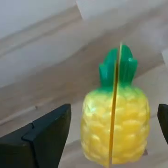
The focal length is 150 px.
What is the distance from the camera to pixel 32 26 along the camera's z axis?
0.113m

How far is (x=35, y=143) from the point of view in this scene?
61 mm

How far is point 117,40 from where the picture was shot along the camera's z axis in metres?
0.112

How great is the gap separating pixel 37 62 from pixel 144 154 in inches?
4.81

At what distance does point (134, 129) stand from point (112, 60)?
0.046 metres

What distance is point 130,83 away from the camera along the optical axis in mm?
99

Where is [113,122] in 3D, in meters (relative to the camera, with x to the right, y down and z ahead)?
(0.018, 0.023, 0.089)

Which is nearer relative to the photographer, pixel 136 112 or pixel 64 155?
pixel 136 112

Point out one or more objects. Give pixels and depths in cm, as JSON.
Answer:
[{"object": "toy pineapple", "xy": [114, 122], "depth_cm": 8.9}]

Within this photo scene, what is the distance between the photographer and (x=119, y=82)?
9.6 centimetres

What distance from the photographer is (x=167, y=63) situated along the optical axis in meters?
0.114

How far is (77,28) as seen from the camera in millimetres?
112

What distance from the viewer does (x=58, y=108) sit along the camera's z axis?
95mm

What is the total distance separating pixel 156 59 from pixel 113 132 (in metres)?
0.068

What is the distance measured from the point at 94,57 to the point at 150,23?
0.162 feet

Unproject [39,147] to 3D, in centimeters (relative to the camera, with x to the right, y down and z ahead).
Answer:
(-1.8, 2.6, 6.4)

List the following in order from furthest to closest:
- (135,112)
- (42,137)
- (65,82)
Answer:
(65,82)
(135,112)
(42,137)

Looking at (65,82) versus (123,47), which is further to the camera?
(65,82)
